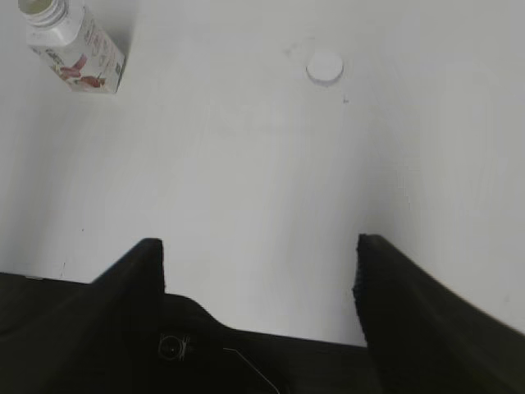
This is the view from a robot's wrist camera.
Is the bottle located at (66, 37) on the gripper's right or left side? left
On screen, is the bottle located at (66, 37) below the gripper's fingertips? no
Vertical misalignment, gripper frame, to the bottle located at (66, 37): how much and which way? up: 3.8 cm
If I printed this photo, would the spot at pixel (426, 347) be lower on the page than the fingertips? yes
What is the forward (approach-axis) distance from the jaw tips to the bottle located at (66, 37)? roughly 32.6 cm
